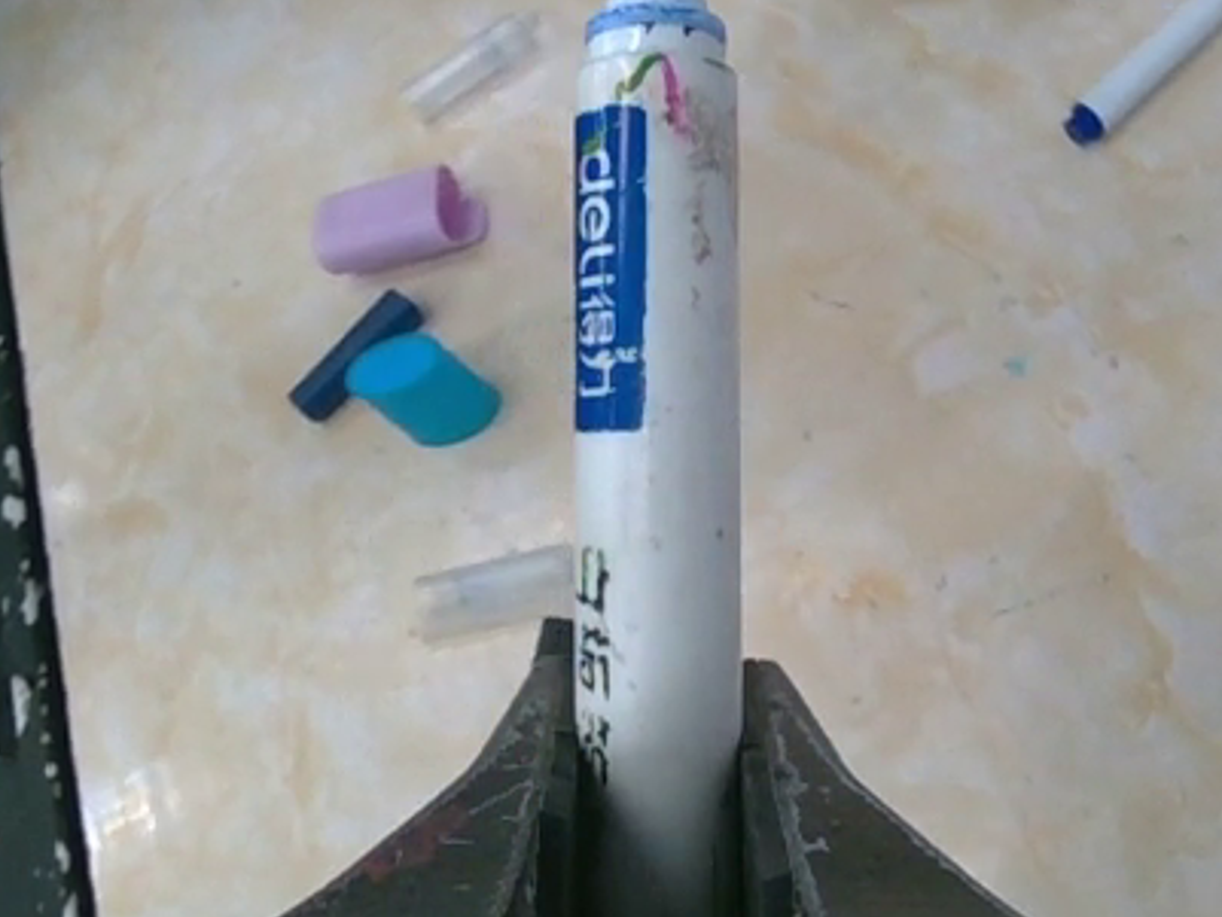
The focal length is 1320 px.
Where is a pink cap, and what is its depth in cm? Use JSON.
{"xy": [400, 220], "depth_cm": 34.6}
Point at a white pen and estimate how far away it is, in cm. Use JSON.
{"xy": [1135, 77], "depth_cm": 29.8}
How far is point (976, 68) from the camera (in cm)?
32.2
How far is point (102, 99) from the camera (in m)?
0.437
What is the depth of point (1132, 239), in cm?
29.3
